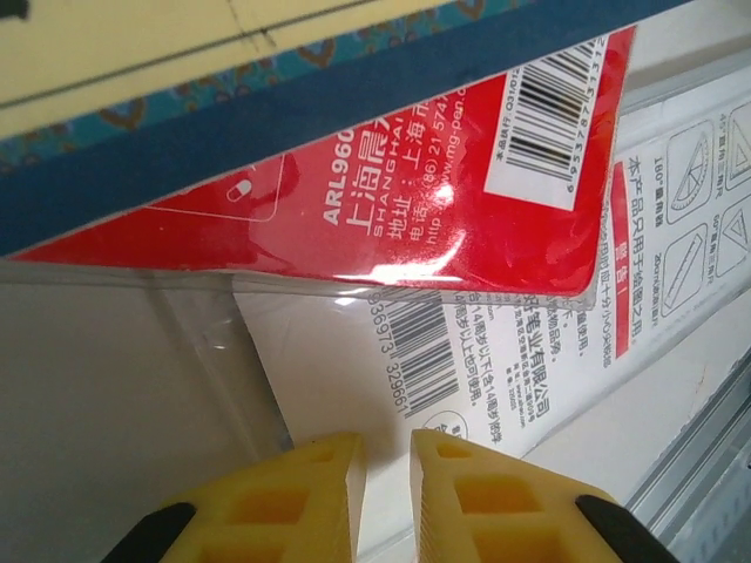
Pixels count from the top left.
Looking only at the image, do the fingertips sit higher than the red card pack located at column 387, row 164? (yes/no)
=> No.
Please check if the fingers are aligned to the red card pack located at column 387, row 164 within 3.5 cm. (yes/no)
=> No.
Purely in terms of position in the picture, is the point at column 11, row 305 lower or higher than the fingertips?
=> Higher.
